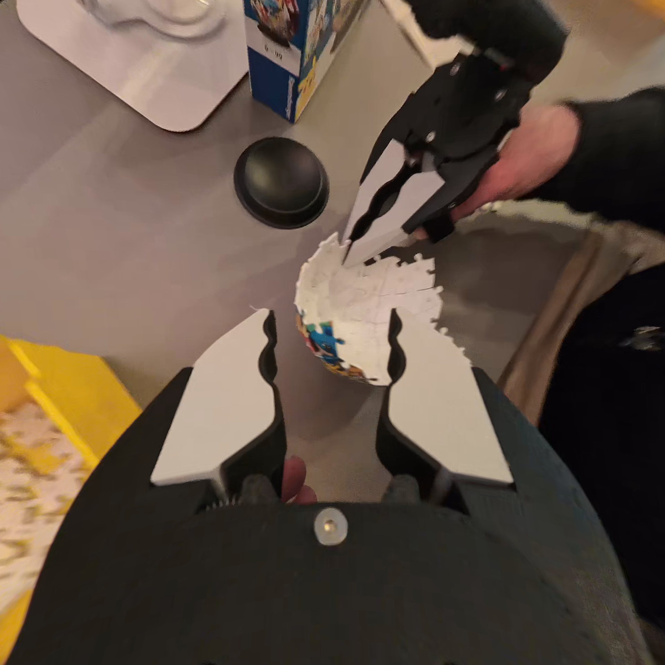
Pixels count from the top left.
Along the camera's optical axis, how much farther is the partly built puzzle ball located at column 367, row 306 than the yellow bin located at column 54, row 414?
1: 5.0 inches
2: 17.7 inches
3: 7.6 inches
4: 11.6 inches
1
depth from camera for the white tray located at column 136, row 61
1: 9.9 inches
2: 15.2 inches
1
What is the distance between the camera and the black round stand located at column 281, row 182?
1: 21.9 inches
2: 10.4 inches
2
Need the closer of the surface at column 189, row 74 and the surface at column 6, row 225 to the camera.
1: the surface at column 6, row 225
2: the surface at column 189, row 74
1
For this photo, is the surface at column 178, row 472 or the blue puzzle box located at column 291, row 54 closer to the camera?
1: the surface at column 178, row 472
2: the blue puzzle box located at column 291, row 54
1
